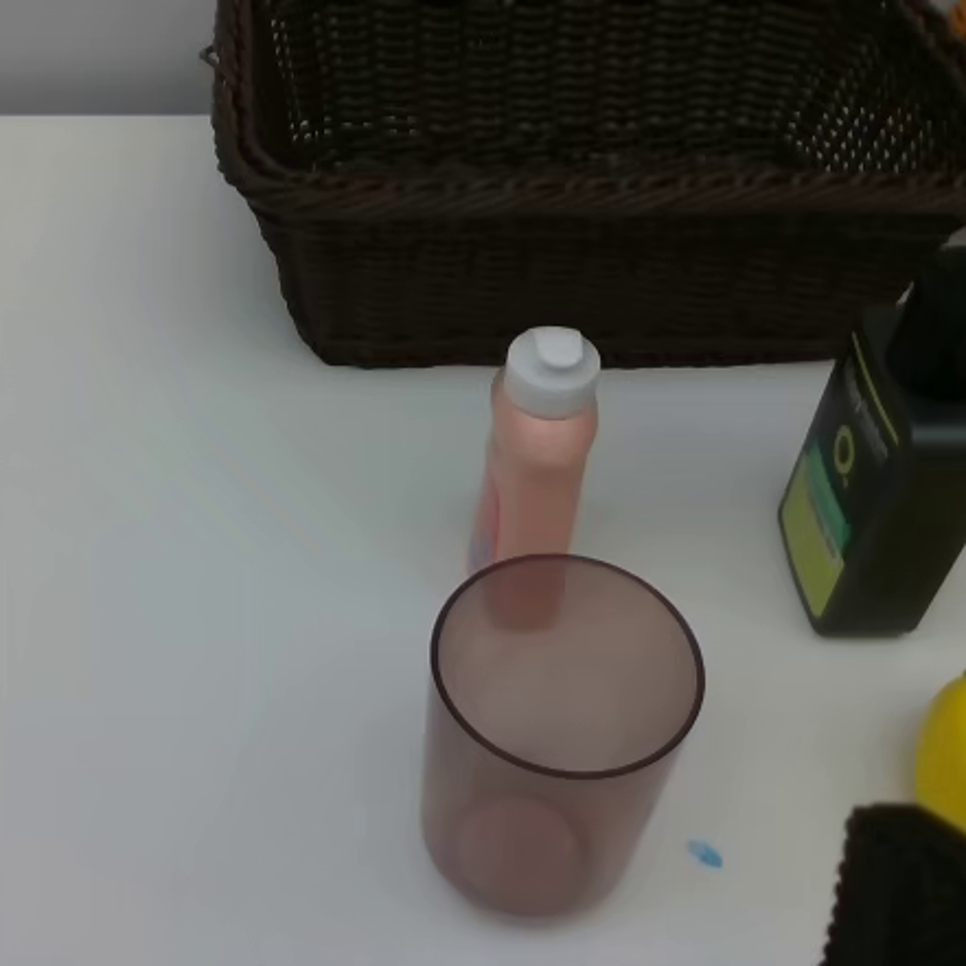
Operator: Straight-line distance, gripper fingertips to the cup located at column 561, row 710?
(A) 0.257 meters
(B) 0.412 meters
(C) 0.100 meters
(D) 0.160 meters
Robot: A
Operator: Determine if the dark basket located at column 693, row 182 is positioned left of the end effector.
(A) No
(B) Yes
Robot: A
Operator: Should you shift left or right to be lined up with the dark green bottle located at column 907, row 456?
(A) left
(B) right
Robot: B
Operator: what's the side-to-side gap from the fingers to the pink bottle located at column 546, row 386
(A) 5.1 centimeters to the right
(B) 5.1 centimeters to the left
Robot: A
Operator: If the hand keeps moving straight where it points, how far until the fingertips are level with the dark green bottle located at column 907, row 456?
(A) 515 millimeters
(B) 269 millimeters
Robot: B
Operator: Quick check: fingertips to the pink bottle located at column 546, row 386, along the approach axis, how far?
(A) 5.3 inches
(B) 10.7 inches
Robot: B
